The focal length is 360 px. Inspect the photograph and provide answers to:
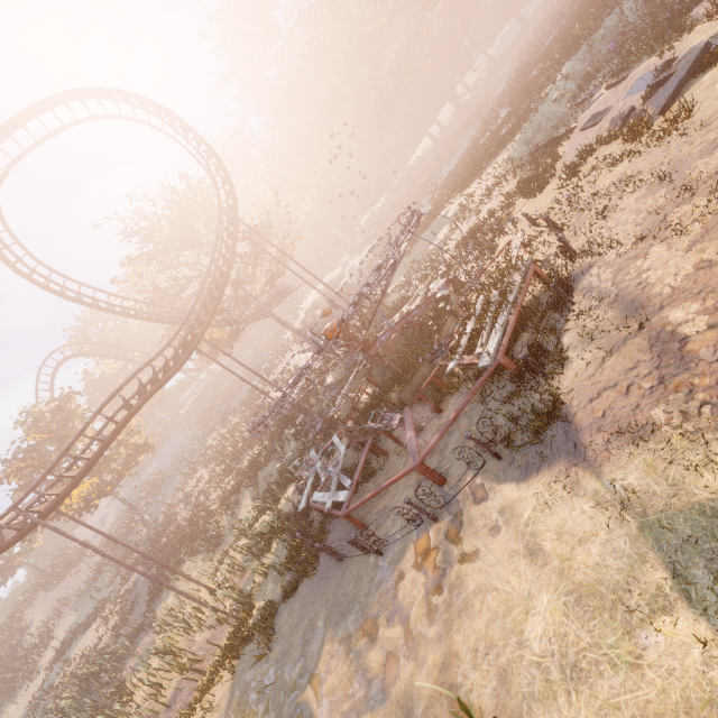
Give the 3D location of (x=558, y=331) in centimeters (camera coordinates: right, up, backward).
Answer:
(440, 61, -793)

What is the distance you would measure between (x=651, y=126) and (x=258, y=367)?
5073 centimetres

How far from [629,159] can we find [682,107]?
164cm

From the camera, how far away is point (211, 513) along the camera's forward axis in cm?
2853

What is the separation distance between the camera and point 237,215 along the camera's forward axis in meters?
23.0

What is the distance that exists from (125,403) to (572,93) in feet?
93.7

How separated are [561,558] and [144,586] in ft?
112

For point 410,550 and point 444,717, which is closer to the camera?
point 444,717

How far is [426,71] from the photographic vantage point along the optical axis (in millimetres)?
58344

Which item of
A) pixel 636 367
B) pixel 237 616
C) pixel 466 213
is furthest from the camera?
pixel 466 213

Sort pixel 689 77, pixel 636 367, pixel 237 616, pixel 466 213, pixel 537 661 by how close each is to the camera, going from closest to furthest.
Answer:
1. pixel 537 661
2. pixel 636 367
3. pixel 689 77
4. pixel 237 616
5. pixel 466 213

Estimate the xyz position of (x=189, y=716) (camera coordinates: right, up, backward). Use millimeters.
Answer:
(-5996, -12605, -12664)

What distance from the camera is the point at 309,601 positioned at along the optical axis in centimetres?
1052

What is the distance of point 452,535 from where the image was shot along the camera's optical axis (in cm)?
737

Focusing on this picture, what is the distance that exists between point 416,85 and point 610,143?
58.5 metres

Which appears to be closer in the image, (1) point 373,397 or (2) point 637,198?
(2) point 637,198

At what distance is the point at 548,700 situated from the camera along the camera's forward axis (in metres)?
4.23

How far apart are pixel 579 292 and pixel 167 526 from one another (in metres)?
39.1

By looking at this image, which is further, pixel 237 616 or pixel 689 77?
pixel 237 616

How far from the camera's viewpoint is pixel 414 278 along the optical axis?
72.7 ft

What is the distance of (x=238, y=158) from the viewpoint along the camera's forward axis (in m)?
58.0

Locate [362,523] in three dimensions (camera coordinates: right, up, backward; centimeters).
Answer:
(11, -470, -1027)

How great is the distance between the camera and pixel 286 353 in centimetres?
4584
